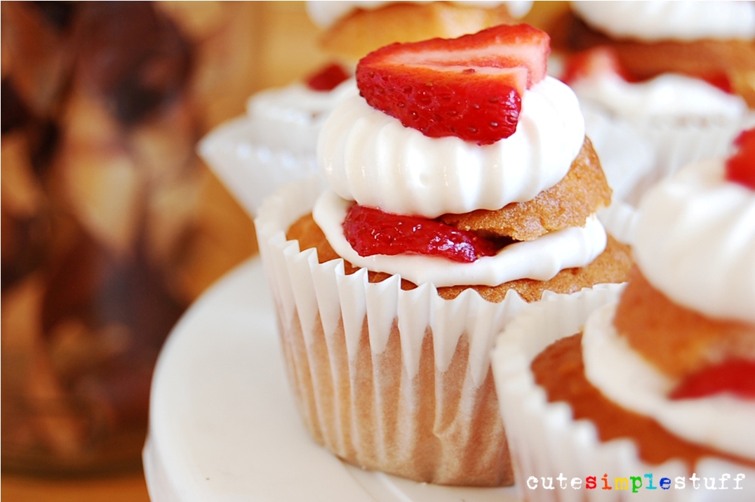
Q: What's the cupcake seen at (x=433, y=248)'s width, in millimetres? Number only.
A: 69
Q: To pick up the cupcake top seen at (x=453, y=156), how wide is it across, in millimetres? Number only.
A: 53
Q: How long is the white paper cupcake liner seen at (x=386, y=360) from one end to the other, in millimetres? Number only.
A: 71
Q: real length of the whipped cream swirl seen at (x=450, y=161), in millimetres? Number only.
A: 49
